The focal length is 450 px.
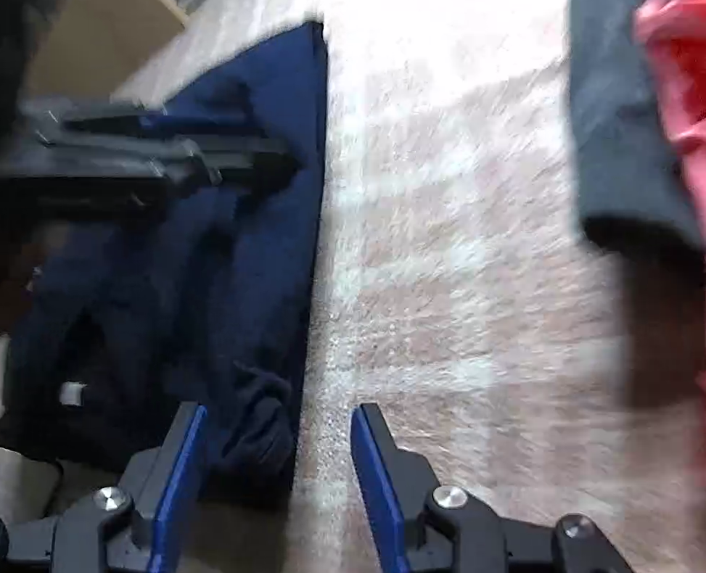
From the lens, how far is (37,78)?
476 mm

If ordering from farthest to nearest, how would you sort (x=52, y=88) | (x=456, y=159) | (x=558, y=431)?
1. (x=52, y=88)
2. (x=456, y=159)
3. (x=558, y=431)

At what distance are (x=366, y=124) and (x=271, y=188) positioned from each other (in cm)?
5.1

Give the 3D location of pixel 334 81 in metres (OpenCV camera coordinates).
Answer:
(-0.006, -0.105, 0.213)

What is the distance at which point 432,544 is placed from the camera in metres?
0.071

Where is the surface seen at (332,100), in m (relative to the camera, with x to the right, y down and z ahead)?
(-0.008, -0.092, 0.208)

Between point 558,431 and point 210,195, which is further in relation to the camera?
point 210,195

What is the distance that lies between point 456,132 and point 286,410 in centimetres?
11.9

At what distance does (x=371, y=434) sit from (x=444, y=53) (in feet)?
0.523

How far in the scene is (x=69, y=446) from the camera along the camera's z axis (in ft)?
0.685

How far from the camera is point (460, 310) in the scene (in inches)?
5.26

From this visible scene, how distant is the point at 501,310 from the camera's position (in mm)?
126

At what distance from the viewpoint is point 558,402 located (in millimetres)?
107

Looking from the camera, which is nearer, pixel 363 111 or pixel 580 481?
pixel 580 481

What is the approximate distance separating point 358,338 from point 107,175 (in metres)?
0.104

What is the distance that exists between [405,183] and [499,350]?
73 mm

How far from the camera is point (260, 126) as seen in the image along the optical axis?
0.215m

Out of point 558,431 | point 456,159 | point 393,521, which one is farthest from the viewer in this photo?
point 456,159

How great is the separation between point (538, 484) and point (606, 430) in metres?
0.022

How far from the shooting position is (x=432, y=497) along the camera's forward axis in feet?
0.260

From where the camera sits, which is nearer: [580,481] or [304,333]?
[580,481]

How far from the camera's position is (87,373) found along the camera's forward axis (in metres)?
0.215

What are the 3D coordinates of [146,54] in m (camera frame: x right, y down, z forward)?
(-0.248, -0.300, 0.468)
